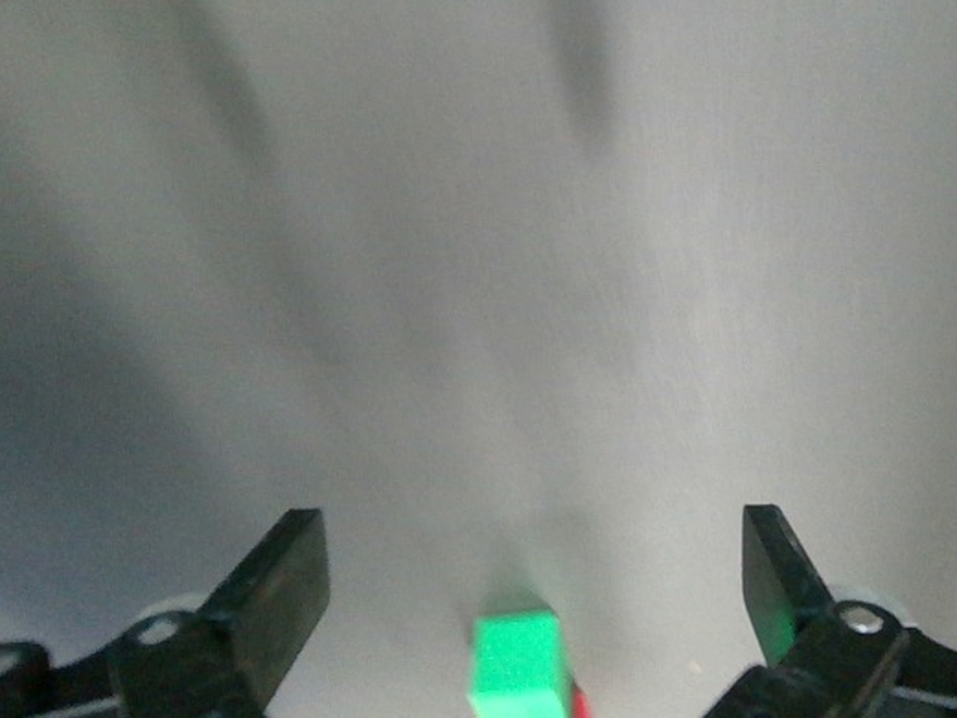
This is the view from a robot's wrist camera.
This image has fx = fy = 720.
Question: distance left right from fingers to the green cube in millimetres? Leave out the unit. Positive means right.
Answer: -15

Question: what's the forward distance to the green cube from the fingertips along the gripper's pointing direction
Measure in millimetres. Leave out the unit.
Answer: 126

